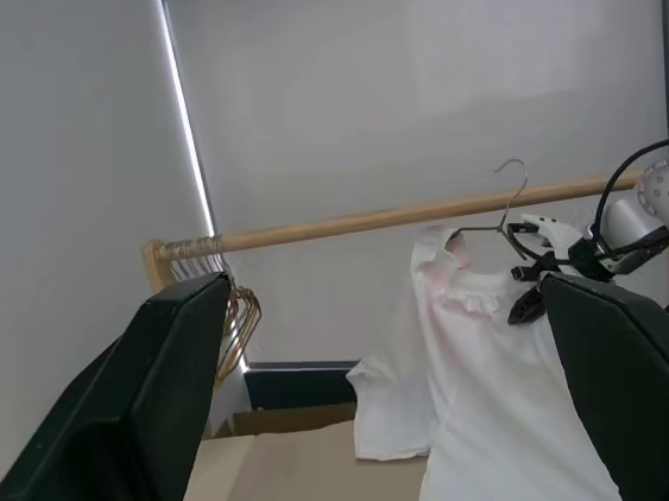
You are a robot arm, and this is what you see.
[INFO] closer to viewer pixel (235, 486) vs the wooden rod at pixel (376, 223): pixel (235, 486)
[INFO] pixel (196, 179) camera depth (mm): 1523
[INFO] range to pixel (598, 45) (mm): 997
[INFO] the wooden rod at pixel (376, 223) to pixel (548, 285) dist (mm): 633
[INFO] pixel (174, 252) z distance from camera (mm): 720
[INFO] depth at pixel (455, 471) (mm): 516
